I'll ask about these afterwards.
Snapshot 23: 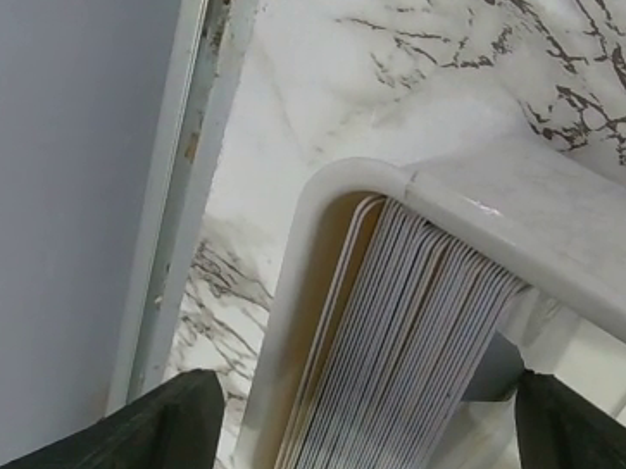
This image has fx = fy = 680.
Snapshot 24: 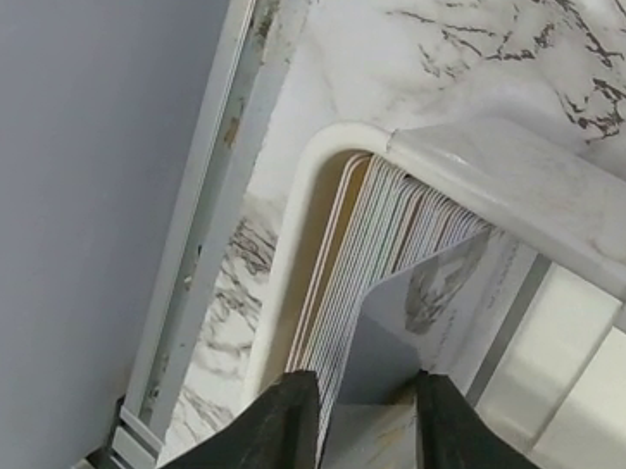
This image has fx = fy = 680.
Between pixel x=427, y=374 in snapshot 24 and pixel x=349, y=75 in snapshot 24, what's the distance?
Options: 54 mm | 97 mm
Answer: 97 mm
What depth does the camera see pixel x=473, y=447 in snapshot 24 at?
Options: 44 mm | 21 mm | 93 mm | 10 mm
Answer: 93 mm
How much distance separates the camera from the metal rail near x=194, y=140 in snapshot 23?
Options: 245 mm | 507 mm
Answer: 245 mm
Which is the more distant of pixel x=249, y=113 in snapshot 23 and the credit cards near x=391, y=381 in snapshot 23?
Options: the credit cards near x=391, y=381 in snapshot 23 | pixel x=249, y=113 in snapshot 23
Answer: pixel x=249, y=113 in snapshot 23
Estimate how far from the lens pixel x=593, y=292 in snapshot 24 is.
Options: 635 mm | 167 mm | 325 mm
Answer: 167 mm
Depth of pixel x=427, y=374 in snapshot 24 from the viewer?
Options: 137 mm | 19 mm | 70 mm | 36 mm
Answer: 137 mm
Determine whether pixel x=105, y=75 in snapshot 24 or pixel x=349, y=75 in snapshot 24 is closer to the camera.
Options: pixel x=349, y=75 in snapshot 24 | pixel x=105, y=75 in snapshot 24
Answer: pixel x=349, y=75 in snapshot 24
